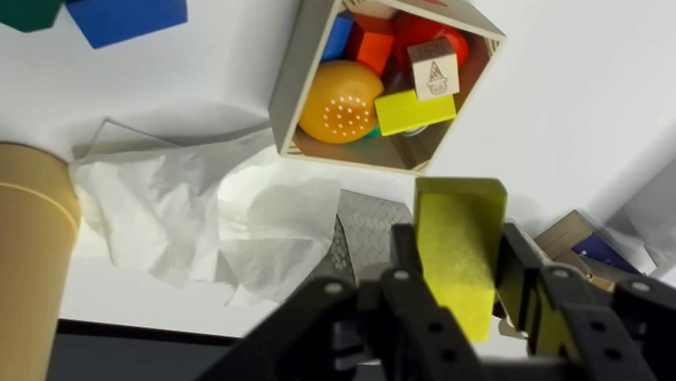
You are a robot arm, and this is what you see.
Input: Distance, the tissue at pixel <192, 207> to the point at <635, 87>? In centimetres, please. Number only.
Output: 46.6
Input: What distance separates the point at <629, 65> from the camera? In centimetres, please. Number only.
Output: 46.3
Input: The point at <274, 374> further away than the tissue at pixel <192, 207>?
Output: Nope.
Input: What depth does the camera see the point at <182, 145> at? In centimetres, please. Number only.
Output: 40.1
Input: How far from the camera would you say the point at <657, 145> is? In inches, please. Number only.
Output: 22.3
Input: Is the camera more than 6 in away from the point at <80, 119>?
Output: Yep.
